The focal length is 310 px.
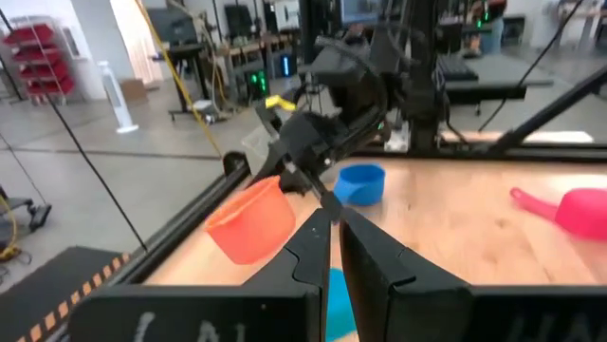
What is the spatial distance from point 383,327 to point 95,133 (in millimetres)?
5298

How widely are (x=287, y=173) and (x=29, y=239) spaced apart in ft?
8.505

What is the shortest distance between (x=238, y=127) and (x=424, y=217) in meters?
3.568

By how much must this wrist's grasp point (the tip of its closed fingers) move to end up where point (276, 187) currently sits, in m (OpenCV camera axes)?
(-0.039, -0.006, 0.194)

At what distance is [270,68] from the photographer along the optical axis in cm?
562.4

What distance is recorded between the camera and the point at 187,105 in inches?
181.53

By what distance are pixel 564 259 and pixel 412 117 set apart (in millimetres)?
366

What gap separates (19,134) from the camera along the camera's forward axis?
453.5 centimetres

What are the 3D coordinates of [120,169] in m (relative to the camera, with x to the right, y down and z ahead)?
(-1.867, -0.045, 3.079)

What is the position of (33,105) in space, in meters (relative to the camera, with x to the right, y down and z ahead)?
(-5.241, -1.309, 5.847)

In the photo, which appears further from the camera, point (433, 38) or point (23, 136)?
point (23, 136)

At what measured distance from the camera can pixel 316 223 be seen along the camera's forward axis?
3.65 inches

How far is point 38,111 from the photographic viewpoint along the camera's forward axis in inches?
219.20

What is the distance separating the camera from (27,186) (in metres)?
2.907

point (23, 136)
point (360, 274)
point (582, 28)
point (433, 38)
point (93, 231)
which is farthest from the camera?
point (582, 28)

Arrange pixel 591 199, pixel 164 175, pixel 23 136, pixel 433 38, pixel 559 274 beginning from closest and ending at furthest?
1. pixel 559 274
2. pixel 591 199
3. pixel 433 38
4. pixel 164 175
5. pixel 23 136

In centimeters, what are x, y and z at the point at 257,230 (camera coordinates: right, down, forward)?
(-4.5, 5.2, 28.7)

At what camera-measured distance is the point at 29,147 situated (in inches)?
155.24

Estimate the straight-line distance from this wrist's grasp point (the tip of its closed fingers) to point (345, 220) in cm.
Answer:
1.4

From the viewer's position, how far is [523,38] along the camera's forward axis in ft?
17.431

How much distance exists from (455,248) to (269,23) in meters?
5.744

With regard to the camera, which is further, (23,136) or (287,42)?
(287,42)

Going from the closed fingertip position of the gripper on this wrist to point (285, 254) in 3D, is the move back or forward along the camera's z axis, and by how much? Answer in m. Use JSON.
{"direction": "back", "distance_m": 0.037}

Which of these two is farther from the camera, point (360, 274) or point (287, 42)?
point (287, 42)

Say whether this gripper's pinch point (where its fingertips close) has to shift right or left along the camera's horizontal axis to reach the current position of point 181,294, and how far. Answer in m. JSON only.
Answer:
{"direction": "left", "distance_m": 0.024}

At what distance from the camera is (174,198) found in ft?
7.952

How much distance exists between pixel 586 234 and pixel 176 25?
4.645 metres
